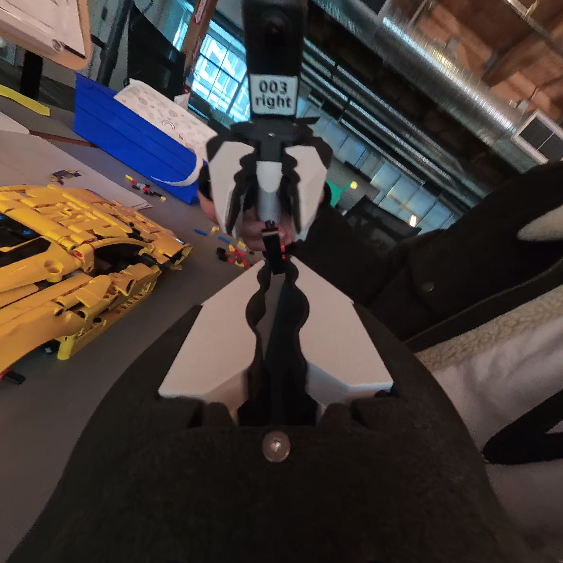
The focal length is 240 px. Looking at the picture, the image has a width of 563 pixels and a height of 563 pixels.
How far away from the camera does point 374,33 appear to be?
8.954 feet

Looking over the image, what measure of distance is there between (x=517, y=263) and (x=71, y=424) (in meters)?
0.397

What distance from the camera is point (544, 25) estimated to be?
2403mm

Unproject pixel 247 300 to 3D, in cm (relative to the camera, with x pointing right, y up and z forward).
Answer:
(-1.4, -0.8, 9.7)

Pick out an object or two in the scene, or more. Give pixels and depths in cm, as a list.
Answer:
- blue bin (131, 134): 46.8 cm
- large yellow lego car (76, 259): 15.4 cm

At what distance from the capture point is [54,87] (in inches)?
108.65

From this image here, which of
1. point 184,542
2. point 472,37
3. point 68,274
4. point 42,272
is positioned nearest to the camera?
point 184,542

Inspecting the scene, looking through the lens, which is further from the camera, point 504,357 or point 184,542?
point 504,357

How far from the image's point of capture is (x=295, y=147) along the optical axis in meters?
0.186

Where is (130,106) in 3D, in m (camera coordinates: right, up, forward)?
(-0.329, 0.380, 0.514)

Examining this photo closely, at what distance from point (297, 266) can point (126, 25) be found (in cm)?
520.5

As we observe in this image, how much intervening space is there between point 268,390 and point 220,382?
166 mm

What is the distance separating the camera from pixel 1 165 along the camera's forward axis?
266 mm

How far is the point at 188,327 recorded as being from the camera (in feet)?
0.277

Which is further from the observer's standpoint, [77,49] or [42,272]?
[77,49]

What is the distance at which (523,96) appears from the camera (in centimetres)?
309.1

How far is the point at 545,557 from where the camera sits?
0.485ft

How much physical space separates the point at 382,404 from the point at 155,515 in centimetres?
5.3
